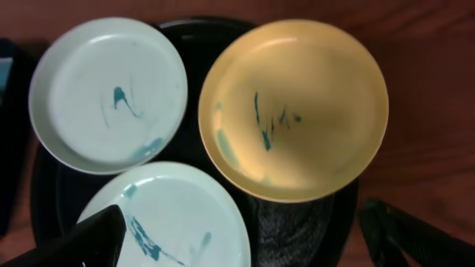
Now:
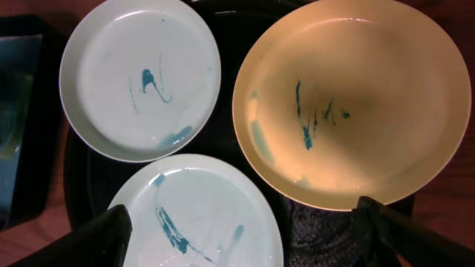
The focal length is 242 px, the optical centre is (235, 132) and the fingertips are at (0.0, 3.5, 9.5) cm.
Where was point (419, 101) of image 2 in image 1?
[354, 105]
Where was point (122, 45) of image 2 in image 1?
[95, 66]
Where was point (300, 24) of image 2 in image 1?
[254, 44]
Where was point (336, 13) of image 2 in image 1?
[283, 34]
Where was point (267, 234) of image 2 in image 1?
[235, 233]
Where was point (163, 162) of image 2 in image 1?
[134, 172]
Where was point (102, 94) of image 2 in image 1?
[74, 111]
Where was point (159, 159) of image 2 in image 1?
[130, 169]
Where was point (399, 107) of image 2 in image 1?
[339, 110]
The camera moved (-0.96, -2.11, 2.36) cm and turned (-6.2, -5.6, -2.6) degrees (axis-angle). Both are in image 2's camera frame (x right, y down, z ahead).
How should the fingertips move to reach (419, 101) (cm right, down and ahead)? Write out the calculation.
Match in image 1: (354, 105)
Lens distortion: small
Corrected for the turn = (354, 105) rotated by (6.2, 5.6, 2.6) degrees = (389, 82)
Parallax in x = 389 - 419 = -30 px
Pixels from centre = 389 - 235 = 154 px
Depth = (focal length · move right - pixels from centre · move ahead) / parallax = (242 · (-0.96) - 154 · 2.36) / (-30) = (-232.32 - 363.44) / (-30) = -595.76 / (-30) = 19.9 cm
Right of the camera ≈ 15.4 cm
Down from the camera ≈ -2.5 cm
Offset = (right, down, depth) - fingertips = (15.4, -2.5, 19.9) - (0.0, 3.5, 9.5) = (15.4, -6.0, 10.4) cm
Between the fingers? no
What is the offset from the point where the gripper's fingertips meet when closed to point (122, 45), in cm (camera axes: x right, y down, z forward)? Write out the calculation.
Match in image 1: (95, 66)
Lens distortion: small
Corrected for the turn = (95, 66) rotated by (6.2, 5.6, 2.6) degrees = (124, 35)
Parallax in y = 35 - 45 = -10 px
Pixels from centre = 35 - 132 = -97 px
Depth = (focal length · move down - pixels from centre · move ahead) / parallax = (242 · (-2.11) - (-97) · 2.36) / (-10) = (-510.62 - (-228.92)) / (-10) = -281.7 / (-10) = 28.2 cm
Right of the camera = (x - centre x) · depth / focal length = (122 - 235) · 28.2 / 242 = -13.2 cm
Down from the camera = (y - centre y) · depth / focal length = (45 - 132) · 28.2 / 242 = -10.1 cm
Offset = (right, down, depth) - fingertips = (-13.2, -10.1, 28.2) - (0.0, 3.5, 9.5) = (-13.2, -13.6, 18.7) cm
Between the fingers? no
